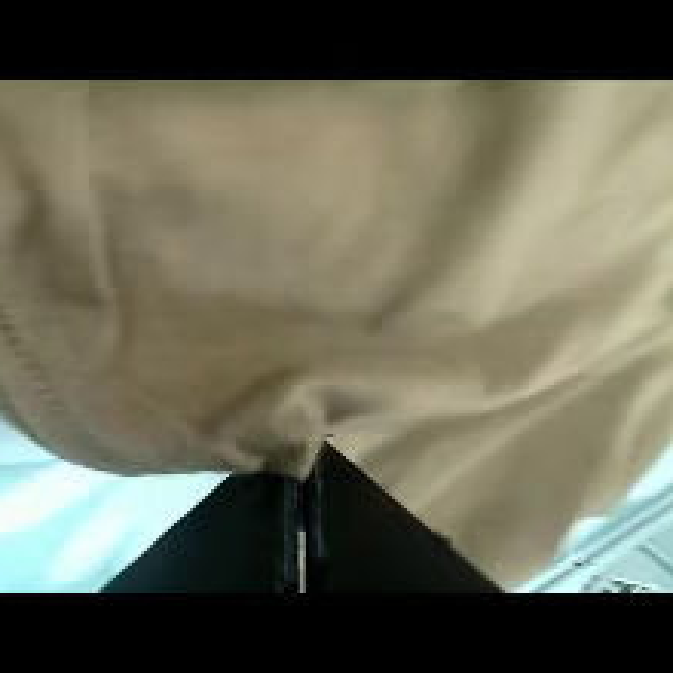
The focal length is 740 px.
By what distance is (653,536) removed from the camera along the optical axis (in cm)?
43.1

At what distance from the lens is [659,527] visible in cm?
43.6

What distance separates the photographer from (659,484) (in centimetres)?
42.3

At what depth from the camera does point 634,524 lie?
1.407 ft

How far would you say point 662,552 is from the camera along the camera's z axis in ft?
1.400
